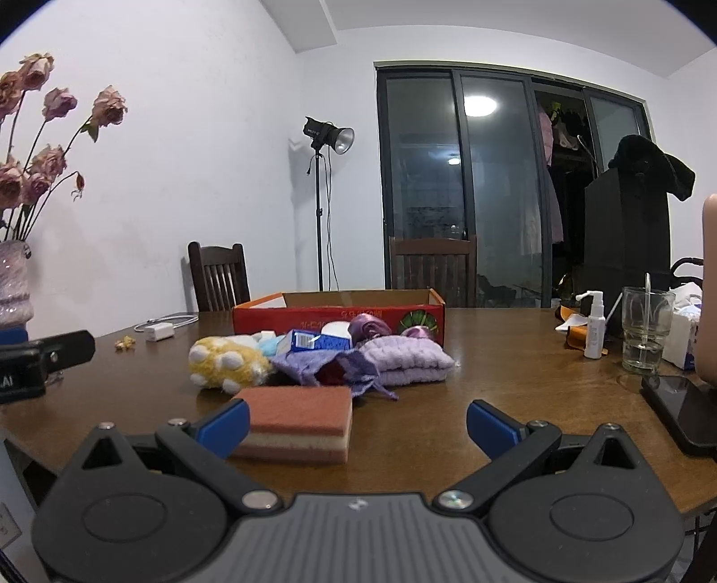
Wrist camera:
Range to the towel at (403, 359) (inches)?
13.7 inches

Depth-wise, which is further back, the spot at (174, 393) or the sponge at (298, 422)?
the spot at (174, 393)

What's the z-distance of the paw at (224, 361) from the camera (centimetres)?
32.3 centimetres

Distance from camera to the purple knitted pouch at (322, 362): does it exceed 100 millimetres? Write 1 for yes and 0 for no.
1

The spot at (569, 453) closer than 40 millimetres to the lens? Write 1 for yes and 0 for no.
0

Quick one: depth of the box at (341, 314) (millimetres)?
472 millimetres

